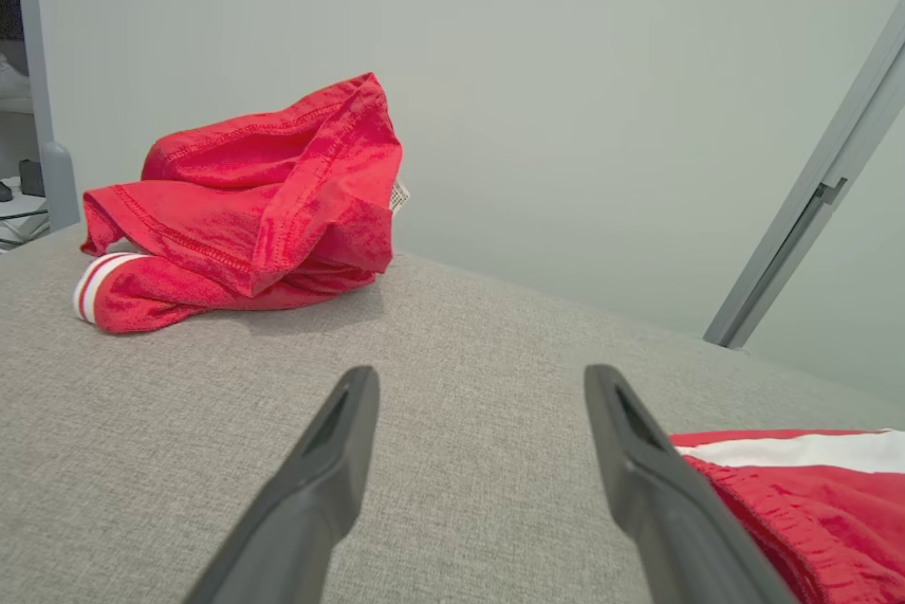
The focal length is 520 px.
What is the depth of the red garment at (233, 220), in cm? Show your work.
Real size ≈ 16.7 cm
Endpoints: (91, 265), (396, 171)
Size in the image = √((396 − 91)² + (265 − 171)²) = 319 px
Depth = focal length × real size ÷ size in the image = 520 × 16.7 ÷ 319 = 27.2 cm
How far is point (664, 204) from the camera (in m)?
0.664
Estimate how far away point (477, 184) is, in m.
0.675
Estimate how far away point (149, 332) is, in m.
0.258
